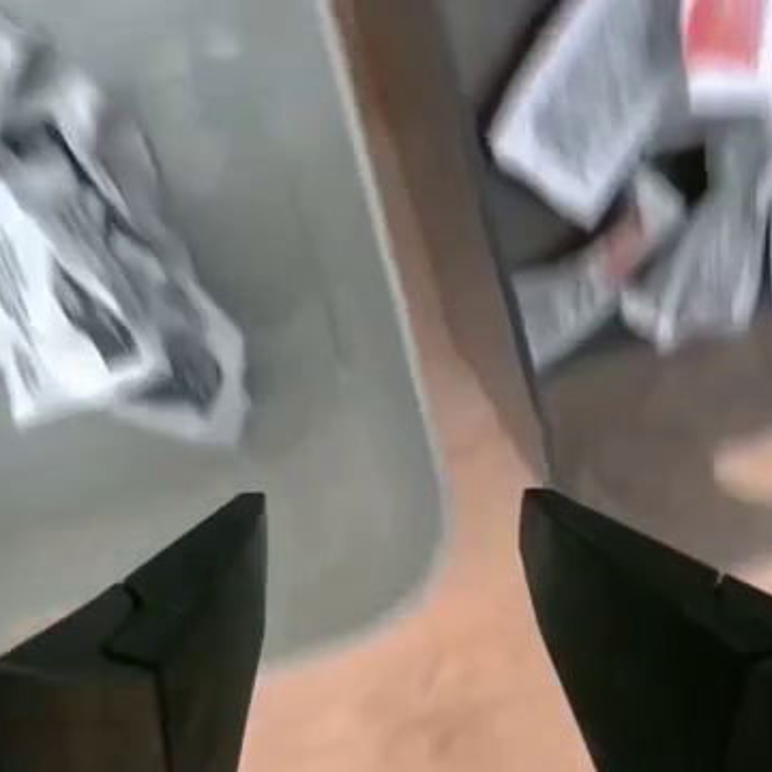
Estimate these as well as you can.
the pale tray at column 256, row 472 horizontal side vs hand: left
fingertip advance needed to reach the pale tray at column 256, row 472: 8.1 cm
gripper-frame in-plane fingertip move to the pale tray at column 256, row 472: 3.0 cm to the left, 3.3 cm down
